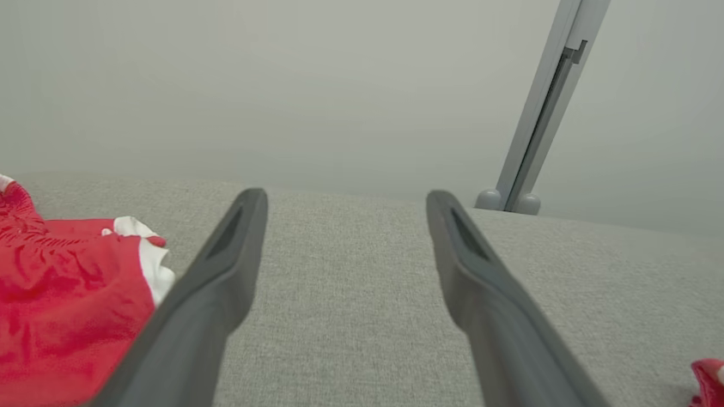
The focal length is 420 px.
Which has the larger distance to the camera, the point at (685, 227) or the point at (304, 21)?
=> point at (685, 227)
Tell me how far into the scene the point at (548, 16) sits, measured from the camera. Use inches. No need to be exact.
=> 23
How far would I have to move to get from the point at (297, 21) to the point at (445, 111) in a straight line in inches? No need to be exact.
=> 10
